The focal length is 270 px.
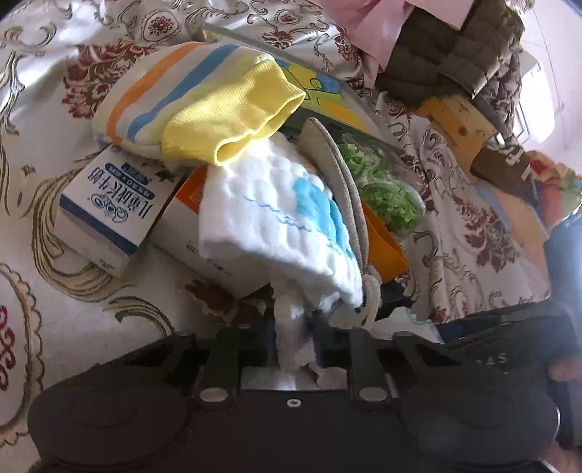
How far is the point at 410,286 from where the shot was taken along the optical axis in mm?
312

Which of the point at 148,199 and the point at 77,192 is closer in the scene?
the point at 77,192

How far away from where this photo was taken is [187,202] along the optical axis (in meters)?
0.133

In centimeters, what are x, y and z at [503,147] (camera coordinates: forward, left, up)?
(48.8, -51.5, 25.9)

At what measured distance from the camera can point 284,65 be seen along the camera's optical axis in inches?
17.39

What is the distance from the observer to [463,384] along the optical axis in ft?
0.186

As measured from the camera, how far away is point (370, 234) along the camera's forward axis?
0.252 m

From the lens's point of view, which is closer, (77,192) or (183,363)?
(183,363)

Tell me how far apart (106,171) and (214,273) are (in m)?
0.090

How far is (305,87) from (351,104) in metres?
0.126

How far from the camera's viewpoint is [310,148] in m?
0.177

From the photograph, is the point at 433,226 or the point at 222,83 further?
the point at 433,226

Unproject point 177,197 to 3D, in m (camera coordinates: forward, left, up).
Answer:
(0.131, 0.061, 0.029)

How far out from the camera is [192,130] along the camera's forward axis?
0.114 meters

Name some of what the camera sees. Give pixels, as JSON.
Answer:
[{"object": "patterned tabletop", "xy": [54, 302]}]

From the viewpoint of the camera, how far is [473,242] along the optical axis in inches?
15.26

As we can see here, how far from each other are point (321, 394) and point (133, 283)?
12.2 centimetres

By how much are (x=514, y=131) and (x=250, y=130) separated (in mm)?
1101
